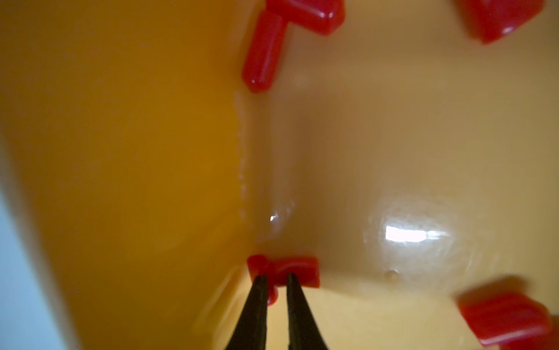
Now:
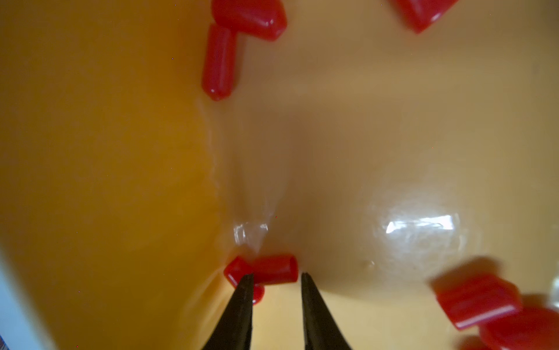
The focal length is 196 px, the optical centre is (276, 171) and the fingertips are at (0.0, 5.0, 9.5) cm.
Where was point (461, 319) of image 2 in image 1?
[486, 336]
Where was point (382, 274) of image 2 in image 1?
[406, 285]
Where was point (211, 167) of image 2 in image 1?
[241, 160]
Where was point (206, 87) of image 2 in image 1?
[247, 77]
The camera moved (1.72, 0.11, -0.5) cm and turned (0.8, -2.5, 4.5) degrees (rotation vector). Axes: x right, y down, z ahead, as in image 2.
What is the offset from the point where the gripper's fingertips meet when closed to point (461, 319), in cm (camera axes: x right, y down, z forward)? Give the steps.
Same point in image 1: (486, 336)
Lens distortion: small
With the camera's turn undone = (486, 336) rotated by (-0.8, 2.5, -4.5) degrees = (522, 331)
Shift in x = 522 - 461 = 61 px
Pixels from centre = 522 - 276 = 246 px
Depth = (focal length * move right - pixels from centre * move ahead) / shift = (196 * 1.72 - 246 * (-0.5)) / 61 = (337.12 - (-123)) / 61 = 460.12 / 61 = 7.5 cm
Right of the camera ~ 7.2 cm
Down from the camera ~ 5.3 cm
Offset = (right, down, depth) - fingertips = (7.2, 5.3, 7.5) - (0.0, 5.0, 9.5) = (7.2, 0.3, -2.0) cm
Between the fingers? no
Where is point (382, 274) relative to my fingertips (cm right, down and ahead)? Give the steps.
Same point in image 1: (406, 285)
Lens distortion: small
With the camera's turn undone = (406, 285) rotated by (-0.8, 2.5, -4.5) degrees = (429, 281)
Shift in x = 429 - 382 = 47 px
Pixels from centre = 429 - 276 = 153 px
Depth = (focal length * move right - pixels from centre * move ahead) / shift = (196 * 1.72 - 153 * (-0.5)) / 47 = (337.12 - (-76.5)) / 47 = 413.62 / 47 = 8.8 cm
Right of the camera ~ 4.8 cm
Down from the camera ~ 4.3 cm
Offset = (right, down, depth) - fingertips = (4.8, 4.3, 8.8) - (0.0, 5.0, 9.5) = (4.8, -0.7, -0.7) cm
Between the fingers? maybe
